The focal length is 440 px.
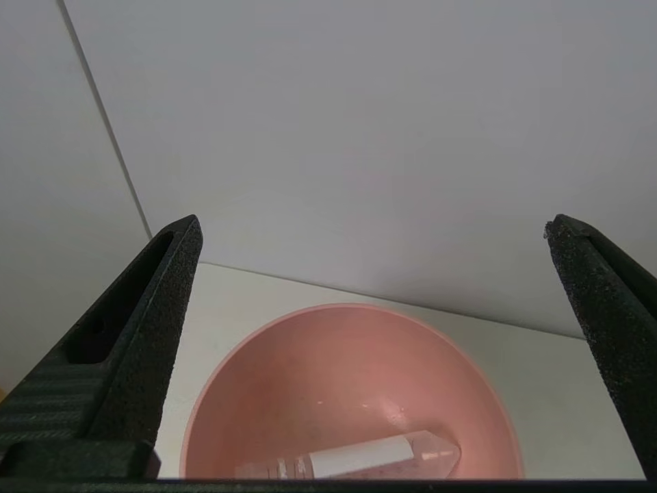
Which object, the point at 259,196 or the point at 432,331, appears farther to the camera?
the point at 259,196

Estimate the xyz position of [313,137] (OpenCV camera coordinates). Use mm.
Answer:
(-9, -62, 254)

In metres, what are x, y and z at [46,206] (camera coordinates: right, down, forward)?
(-0.222, -0.032, 0.350)

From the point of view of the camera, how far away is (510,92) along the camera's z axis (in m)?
0.21

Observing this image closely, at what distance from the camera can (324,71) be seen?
22.4 centimetres

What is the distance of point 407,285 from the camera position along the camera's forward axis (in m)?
0.33

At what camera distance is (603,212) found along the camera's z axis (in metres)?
0.25

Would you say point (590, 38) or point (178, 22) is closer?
point (590, 38)

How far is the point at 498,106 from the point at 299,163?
0.385ft

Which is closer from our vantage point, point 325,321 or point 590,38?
point 590,38

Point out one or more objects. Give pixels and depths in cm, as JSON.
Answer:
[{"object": "pink bowl", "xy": [287, 383], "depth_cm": 25.9}, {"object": "white label", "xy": [369, 455], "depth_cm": 22.7}]

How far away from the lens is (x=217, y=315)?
343 mm

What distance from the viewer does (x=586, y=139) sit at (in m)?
0.22

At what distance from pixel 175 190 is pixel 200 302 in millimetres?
93

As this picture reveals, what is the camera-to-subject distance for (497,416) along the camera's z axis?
0.694 ft

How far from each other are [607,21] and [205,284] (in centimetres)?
30.7

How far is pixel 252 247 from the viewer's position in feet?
1.11

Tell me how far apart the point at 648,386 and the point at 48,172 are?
0.36 meters
